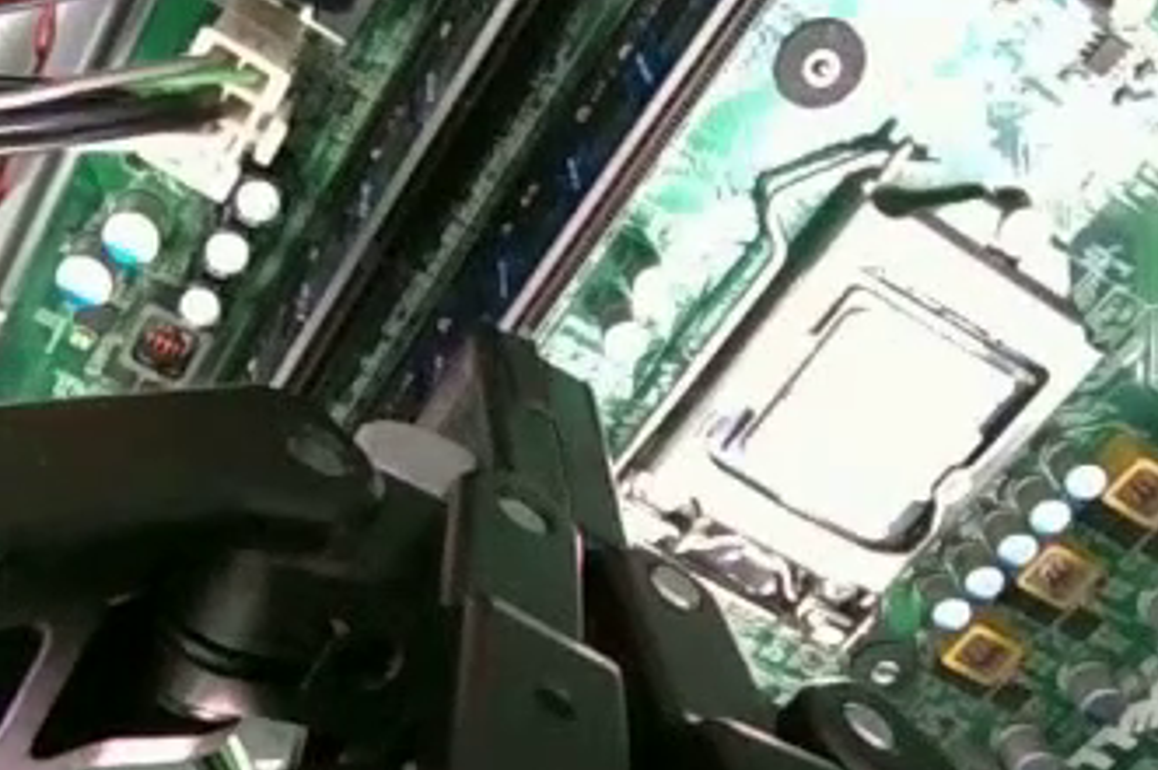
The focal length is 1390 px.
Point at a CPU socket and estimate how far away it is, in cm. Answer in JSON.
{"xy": [893, 365], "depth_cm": 20.1}
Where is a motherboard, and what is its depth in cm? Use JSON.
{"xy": [988, 138], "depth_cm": 18.7}
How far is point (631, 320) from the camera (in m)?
0.202
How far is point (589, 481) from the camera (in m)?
0.141
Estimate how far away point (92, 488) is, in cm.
10.0
